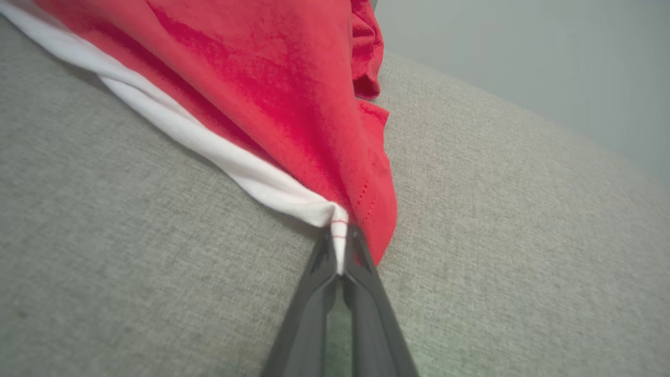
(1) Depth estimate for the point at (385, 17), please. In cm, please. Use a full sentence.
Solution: The z-distance from the camera to the point at (385, 17) is 49.2 cm.
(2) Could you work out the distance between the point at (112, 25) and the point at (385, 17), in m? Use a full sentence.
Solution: distance from the point at (112, 25) to the point at (385, 17) is roughly 0.512 m
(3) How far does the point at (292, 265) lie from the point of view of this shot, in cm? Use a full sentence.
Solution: From the viewpoint of this photo, the point at (292, 265) is 8.9 cm away.
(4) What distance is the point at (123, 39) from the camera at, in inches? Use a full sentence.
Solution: The point at (123, 39) has a depth from the camera of 4.7 in.
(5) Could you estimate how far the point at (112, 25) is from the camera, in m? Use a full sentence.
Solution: The estimated depth of the point at (112, 25) from the camera is 0.118 m.
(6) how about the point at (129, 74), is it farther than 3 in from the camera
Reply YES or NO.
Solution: YES
